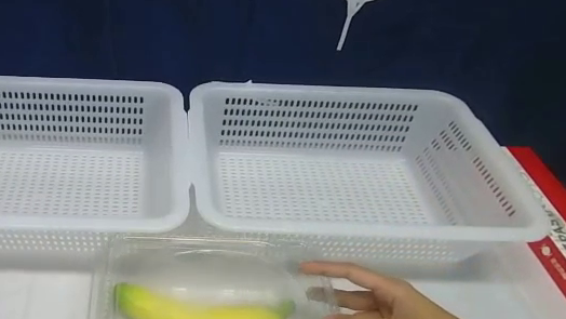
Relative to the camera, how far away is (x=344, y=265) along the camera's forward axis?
467mm

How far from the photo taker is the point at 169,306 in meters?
0.485

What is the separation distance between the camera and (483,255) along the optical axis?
65.5cm

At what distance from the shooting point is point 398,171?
753mm

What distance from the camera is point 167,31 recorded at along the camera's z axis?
1.965 feet

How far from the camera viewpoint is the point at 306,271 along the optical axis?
18.47 inches

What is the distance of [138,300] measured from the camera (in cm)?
48.7

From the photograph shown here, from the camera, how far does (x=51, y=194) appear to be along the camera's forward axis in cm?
59.0
